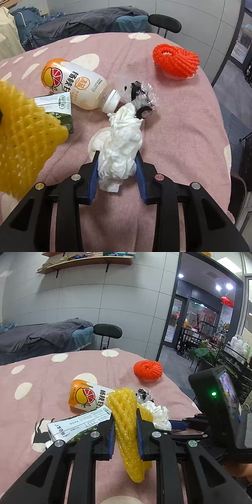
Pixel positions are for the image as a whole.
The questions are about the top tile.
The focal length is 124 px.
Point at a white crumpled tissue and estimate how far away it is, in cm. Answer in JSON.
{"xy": [121, 142], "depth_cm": 9.7}
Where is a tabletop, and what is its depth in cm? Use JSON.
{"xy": [188, 135], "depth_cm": 13.8}
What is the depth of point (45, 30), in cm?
85.1
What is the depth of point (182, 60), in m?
0.147
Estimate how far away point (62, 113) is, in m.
0.136
